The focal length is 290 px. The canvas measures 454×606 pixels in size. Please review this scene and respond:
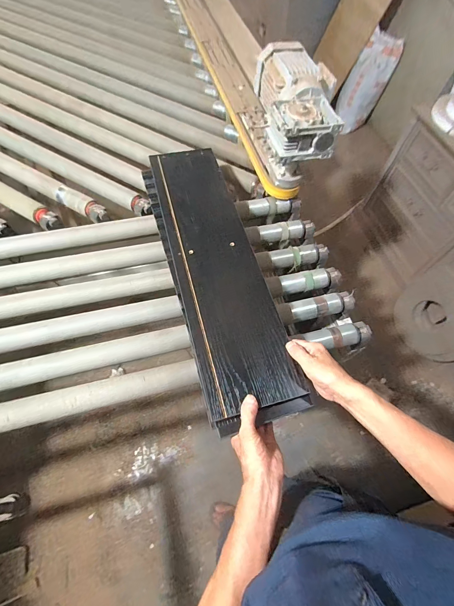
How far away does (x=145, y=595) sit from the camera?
1.123m

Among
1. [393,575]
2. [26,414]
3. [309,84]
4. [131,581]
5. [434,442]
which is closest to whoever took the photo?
[393,575]

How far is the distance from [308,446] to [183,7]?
216.3 centimetres

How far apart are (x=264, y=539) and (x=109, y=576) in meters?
1.194

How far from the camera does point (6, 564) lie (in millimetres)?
1086

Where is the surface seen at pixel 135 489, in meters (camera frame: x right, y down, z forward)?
(-0.407, 0.826, 1.269)

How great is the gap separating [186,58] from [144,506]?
76.73 inches

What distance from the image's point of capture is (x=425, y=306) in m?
1.603

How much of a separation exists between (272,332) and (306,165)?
2069mm

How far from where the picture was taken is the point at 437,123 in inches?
53.35

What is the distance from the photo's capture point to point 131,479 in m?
1.284

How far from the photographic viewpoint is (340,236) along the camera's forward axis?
1945mm

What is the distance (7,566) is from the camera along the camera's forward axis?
1.083 metres

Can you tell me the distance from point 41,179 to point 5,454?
3.779 ft

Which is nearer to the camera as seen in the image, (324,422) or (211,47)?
(211,47)

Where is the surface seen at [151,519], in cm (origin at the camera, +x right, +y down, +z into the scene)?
(-32.5, 92.7, 123.1)

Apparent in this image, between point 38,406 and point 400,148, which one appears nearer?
point 38,406

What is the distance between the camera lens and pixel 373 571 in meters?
0.255

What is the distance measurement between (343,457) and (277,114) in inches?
57.09

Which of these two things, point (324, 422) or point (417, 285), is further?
point (417, 285)

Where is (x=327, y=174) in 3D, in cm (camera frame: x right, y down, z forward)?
(78.1, -99.8, 222.3)

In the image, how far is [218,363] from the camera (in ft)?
1.691

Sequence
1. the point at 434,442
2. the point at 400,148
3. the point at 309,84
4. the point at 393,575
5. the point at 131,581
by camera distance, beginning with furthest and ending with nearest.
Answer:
the point at 400,148 → the point at 131,581 → the point at 309,84 → the point at 434,442 → the point at 393,575
